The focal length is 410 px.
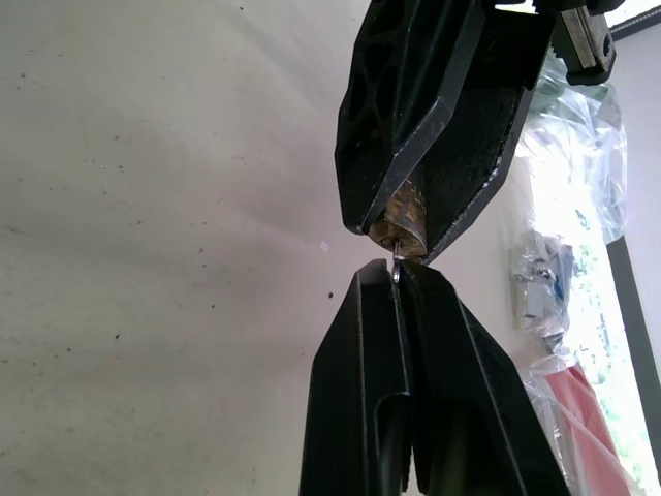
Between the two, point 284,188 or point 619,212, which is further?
point 619,212

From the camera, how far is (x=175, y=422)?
0.419 feet

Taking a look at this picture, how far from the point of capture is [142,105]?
0.145m

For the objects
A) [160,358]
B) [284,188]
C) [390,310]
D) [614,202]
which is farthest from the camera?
[614,202]

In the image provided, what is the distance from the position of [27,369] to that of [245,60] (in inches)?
6.21

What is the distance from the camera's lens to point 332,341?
0.068 metres

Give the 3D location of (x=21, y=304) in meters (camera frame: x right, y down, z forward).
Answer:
(-0.078, 0.014, 0.103)

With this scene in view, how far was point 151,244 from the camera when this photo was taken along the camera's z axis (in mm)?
136

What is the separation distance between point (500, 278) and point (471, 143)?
322 mm

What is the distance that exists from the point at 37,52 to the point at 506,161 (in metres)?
0.139

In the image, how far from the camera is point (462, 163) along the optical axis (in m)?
0.104

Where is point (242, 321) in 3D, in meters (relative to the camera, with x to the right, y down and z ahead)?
(-0.032, 0.029, 0.157)

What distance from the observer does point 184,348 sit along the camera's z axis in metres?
0.136

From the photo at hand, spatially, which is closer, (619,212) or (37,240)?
(37,240)

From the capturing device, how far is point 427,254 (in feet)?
0.351

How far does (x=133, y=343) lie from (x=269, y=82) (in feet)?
0.470

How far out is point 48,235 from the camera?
11.2cm

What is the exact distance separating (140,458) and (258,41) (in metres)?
0.191

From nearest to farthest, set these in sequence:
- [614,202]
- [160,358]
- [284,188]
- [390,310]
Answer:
1. [390,310]
2. [160,358]
3. [284,188]
4. [614,202]

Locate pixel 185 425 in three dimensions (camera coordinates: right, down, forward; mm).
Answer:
(-45, 57, 130)

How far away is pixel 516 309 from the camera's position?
0.400 meters

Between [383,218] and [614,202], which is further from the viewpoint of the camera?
[614,202]

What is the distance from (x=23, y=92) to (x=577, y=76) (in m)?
0.165
